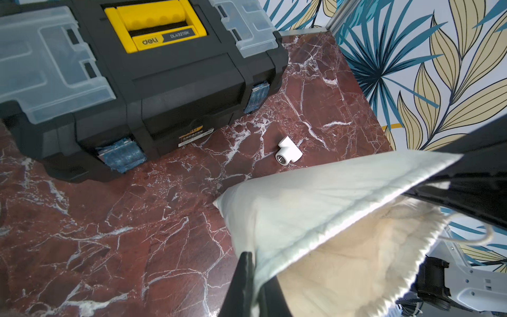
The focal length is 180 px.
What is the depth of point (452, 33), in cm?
47.6
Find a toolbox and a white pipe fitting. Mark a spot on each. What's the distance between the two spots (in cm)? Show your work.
Toolbox: at (124, 78), depth ≈ 22.5 cm
White pipe fitting: at (289, 153), depth ≈ 45.1 cm
Offset across the image ≈ 26.9 cm
Depth offset = 45.1 - 22.5 = 22.6 cm
Total distance = √(offset across the image² + depth offset²) = √(26.9² + 22.6²) = 35.1 cm
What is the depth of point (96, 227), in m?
0.319
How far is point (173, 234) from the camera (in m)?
0.354
